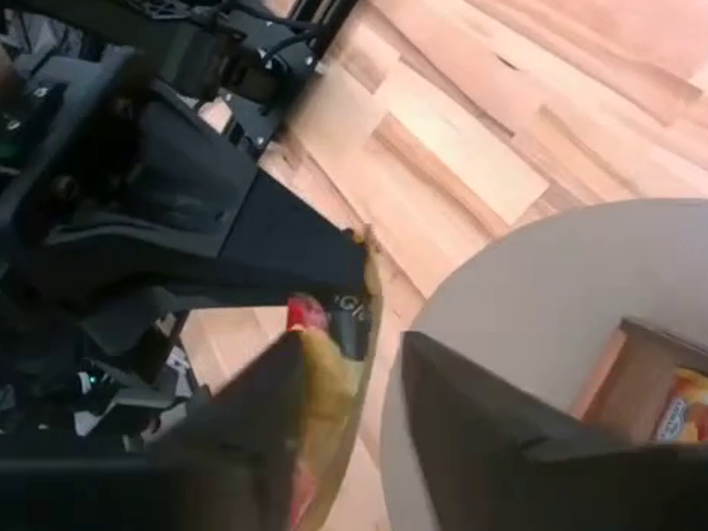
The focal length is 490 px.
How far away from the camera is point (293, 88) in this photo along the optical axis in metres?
0.555

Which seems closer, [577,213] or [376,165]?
[577,213]

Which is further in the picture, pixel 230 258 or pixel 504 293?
pixel 504 293

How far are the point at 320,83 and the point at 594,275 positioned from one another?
0.356m

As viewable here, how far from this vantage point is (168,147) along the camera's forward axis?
4.68 inches

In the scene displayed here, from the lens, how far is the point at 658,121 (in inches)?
13.15

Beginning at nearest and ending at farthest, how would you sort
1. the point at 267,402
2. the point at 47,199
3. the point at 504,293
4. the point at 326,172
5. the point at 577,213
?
the point at 267,402
the point at 47,199
the point at 577,213
the point at 504,293
the point at 326,172

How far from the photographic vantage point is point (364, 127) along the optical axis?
0.501 m

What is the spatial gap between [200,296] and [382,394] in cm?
34.4

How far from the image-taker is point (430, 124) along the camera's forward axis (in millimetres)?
450

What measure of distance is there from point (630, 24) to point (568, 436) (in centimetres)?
37.9

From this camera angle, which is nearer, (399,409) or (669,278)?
(669,278)

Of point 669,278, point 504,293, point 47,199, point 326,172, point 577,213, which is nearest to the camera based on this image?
point 47,199

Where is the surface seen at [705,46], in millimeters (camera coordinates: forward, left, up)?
(322, -217, 136)

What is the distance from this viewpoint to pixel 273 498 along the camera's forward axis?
6.4 centimetres

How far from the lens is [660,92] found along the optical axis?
1.100 feet

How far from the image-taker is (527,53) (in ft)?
1.303

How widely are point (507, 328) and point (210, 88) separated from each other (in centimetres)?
39.4

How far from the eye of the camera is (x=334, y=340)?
0.113m

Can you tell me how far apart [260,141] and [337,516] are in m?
0.416

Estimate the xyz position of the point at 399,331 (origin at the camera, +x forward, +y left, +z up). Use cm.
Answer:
(44.5, -3.9, -5.9)

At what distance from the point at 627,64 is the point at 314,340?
34.5 centimetres

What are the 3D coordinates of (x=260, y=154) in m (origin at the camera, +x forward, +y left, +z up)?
(0.603, 0.118, 0.138)
